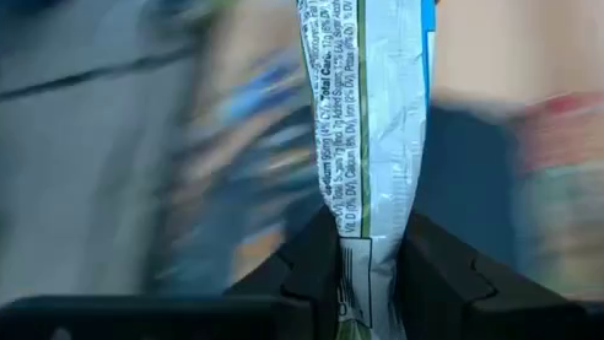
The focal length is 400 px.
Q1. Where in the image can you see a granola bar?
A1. <365, 88>

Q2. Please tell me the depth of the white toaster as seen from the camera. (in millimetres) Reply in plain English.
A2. There isn't a white toaster in this view.

